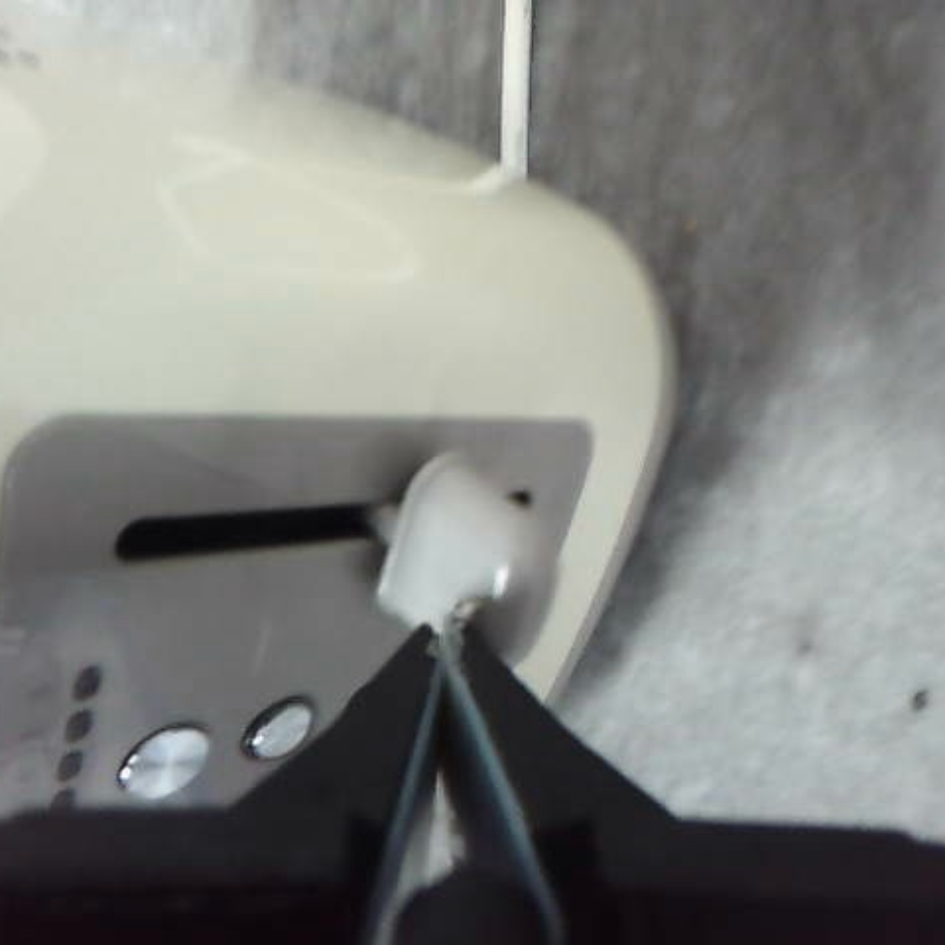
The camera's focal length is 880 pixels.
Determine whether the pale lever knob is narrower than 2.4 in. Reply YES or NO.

YES.

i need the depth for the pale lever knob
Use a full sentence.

The z-distance from the camera to the pale lever knob is 5.3 in.

